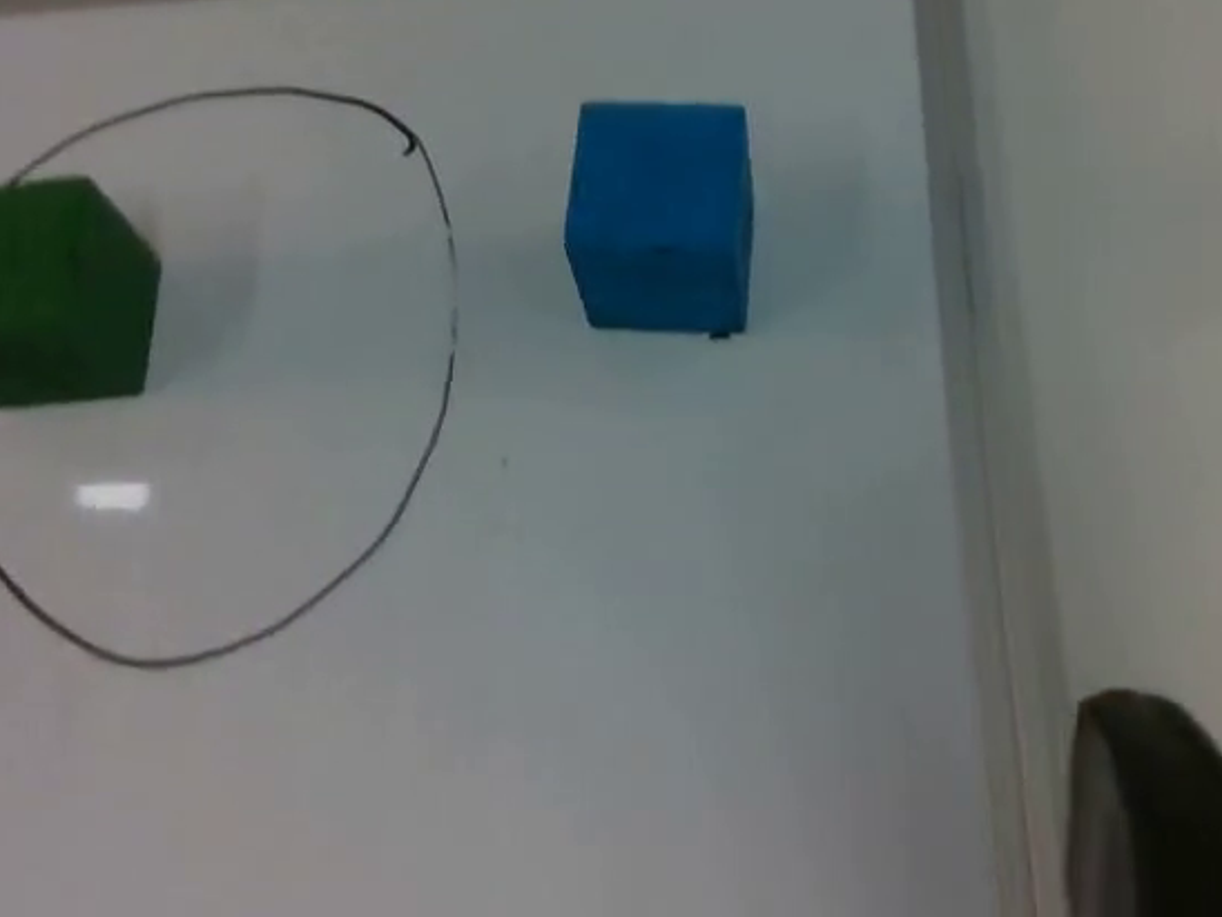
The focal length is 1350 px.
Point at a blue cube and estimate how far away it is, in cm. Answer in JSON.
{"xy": [661, 215], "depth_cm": 38.2}
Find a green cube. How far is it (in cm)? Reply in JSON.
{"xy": [68, 288], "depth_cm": 39.4}
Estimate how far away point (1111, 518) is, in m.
0.39
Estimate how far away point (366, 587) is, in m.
0.40
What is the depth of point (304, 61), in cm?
48.9
